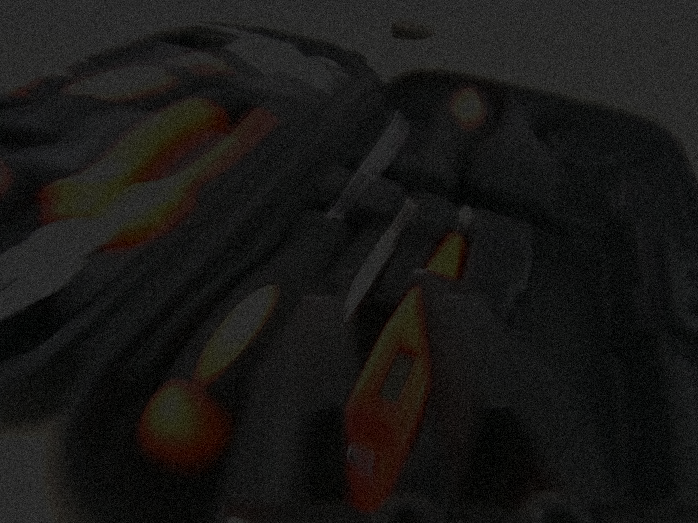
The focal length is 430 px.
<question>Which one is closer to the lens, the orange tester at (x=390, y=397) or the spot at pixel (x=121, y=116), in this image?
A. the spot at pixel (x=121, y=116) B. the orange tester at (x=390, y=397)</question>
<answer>B</answer>
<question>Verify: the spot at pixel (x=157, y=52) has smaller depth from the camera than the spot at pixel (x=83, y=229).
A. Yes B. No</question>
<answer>B</answer>
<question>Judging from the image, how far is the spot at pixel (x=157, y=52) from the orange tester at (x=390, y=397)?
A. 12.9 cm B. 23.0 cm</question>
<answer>B</answer>
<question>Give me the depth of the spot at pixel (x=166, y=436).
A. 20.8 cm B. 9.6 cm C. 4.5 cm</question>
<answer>B</answer>
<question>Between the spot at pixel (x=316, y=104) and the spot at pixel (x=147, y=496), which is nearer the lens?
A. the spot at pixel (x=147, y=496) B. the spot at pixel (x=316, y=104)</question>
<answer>A</answer>
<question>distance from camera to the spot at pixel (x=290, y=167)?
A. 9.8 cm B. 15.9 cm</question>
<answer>B</answer>
